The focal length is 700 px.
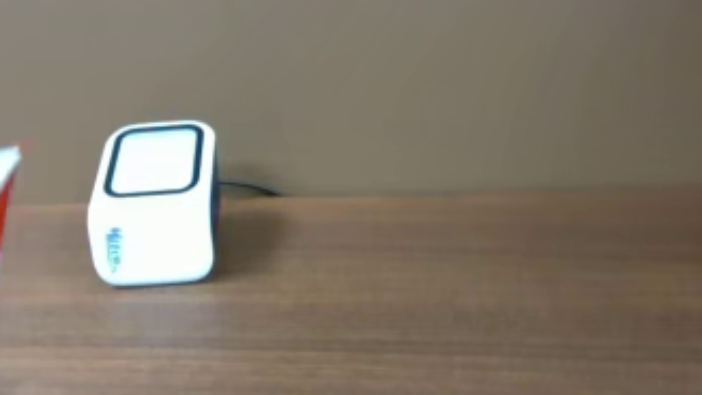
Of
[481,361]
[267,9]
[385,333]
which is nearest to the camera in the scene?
[481,361]

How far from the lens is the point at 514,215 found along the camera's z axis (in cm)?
58.4

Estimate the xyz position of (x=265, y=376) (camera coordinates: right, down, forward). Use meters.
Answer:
(-0.051, 0.106, 0.406)

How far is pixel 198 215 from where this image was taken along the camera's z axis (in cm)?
48.9

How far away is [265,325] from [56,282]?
7.09 inches

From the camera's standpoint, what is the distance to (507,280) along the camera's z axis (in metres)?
0.495

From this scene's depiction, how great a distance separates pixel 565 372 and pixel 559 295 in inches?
3.24

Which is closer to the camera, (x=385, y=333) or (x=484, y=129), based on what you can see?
(x=385, y=333)

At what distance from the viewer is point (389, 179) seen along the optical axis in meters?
0.636

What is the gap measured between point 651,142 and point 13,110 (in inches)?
22.25

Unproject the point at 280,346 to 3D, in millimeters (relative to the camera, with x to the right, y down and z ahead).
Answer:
(-45, 93, 432)

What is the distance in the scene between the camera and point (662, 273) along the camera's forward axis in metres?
0.493

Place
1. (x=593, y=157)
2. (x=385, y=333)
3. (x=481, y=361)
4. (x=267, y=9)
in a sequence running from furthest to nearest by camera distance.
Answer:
1. (x=593, y=157)
2. (x=267, y=9)
3. (x=385, y=333)
4. (x=481, y=361)

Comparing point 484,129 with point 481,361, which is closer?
point 481,361

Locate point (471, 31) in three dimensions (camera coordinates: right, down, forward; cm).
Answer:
(9.7, -13.5, 57.6)

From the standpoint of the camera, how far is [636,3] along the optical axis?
0.562 metres

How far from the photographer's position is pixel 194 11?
0.577m

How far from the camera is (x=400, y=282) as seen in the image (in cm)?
49.8

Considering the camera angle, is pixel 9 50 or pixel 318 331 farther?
pixel 9 50

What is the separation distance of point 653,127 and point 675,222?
89mm

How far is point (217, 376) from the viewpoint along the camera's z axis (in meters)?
0.407

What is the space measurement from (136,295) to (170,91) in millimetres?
200

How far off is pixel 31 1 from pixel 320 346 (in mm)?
390
